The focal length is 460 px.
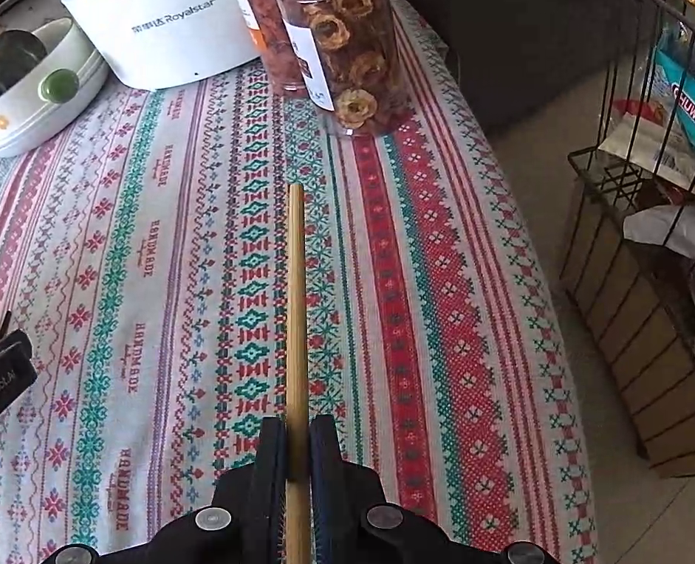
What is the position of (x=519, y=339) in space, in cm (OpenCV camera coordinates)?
(7.3, 2.3, 18.3)

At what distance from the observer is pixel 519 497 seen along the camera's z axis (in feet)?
0.485

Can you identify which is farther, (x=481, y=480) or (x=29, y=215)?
(x=29, y=215)

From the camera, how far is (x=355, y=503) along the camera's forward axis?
82 mm

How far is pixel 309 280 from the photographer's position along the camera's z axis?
8.67 inches

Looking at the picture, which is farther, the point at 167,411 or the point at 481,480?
the point at 167,411

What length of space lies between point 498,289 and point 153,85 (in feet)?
0.995

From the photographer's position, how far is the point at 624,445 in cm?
40.8

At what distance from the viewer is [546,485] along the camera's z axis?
0.149 metres

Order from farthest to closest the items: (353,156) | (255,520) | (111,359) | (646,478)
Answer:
(646,478) → (353,156) → (111,359) → (255,520)

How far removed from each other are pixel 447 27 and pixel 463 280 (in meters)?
0.385

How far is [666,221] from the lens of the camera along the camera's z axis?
0.262 m

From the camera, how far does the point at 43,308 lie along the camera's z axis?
24.6 cm

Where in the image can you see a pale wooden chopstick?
(295, 327)

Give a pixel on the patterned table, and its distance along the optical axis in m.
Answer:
(165, 253), 0.250 m

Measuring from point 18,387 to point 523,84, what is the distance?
0.677 meters

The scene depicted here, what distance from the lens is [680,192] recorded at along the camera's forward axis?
0.830 ft

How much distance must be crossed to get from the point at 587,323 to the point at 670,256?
0.172m

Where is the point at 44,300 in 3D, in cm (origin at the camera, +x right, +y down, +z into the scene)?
(-19.6, 0.9, 25.0)
